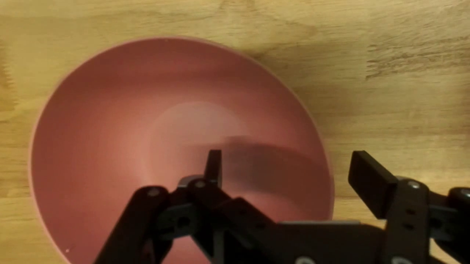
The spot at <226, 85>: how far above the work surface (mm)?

17

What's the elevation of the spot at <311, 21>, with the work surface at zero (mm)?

0

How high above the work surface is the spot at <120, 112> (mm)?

18

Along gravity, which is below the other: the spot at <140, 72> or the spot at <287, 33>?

spot at <287, 33>

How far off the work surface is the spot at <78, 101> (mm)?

47

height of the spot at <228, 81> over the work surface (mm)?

20

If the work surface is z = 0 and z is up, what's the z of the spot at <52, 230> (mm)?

63

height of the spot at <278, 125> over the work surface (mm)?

18

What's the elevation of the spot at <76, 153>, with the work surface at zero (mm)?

39

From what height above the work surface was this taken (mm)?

196

